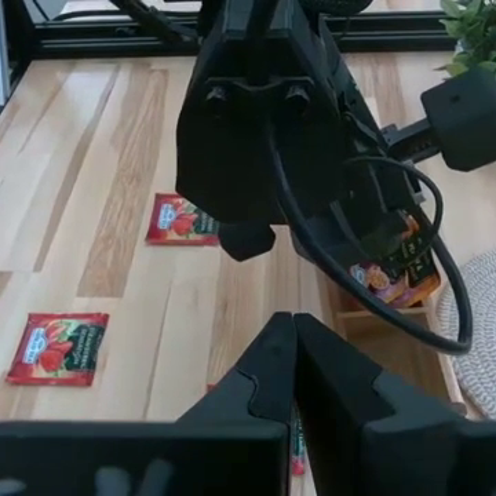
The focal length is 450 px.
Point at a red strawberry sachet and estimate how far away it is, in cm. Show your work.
Position in the image: (57, 356)
Edge pixels: (18, 347), (96, 349)
Apparent span = sqrt((96 - 18)^2 + (349 - 347)^2) = 78 px
True span ≈ 7.1 cm
Depth = focal length * true span / apparent span = 450 * 7.1 / 78 = 41.0 cm
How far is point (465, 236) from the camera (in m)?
0.435
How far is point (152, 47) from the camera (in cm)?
64.4
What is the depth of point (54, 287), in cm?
42.5
